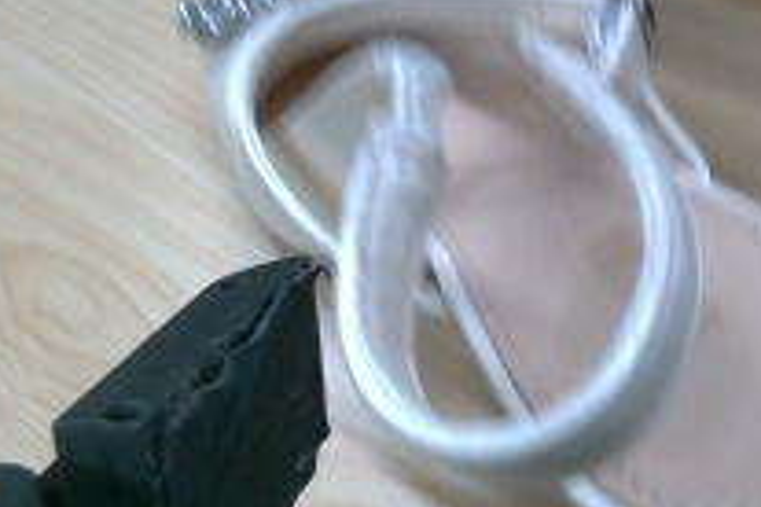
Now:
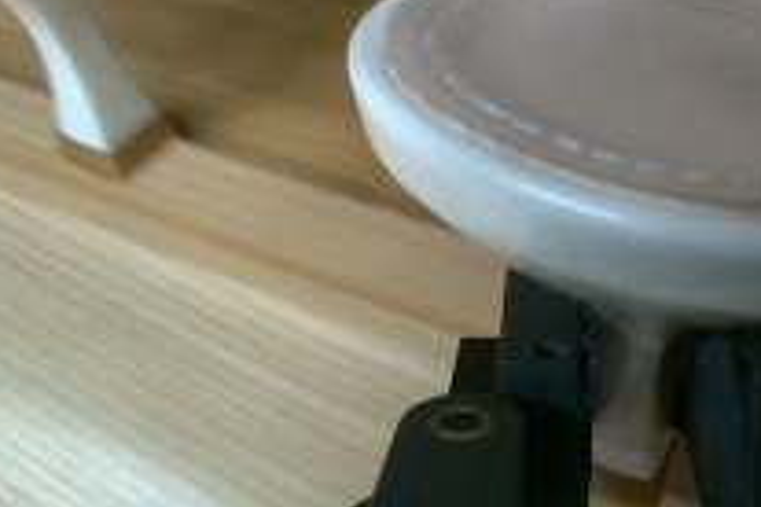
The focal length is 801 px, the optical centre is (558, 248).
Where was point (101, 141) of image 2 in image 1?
out of view
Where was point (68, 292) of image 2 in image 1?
out of view
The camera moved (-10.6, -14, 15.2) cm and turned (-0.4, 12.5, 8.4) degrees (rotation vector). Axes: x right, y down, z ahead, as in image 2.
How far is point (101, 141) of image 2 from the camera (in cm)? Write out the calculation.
Same point in image 1: out of view, so can't triangulate
Depth by eye ~ 14.4 cm
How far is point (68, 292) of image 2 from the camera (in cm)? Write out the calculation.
Same point in image 1: out of view, so can't triangulate
Depth by eye ~ 14.3 cm
